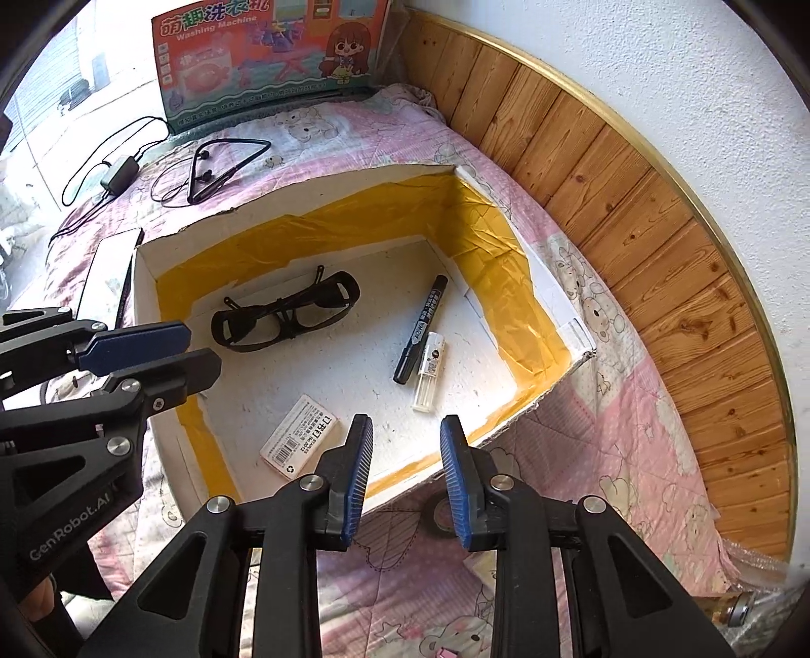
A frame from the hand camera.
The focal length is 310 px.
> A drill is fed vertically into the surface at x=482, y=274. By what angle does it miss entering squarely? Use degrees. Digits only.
89
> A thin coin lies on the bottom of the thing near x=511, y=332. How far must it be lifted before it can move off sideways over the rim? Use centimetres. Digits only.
11
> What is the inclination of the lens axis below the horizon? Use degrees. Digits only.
61
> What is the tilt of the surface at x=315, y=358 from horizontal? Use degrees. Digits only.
0
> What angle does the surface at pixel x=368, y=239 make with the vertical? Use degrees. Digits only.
5
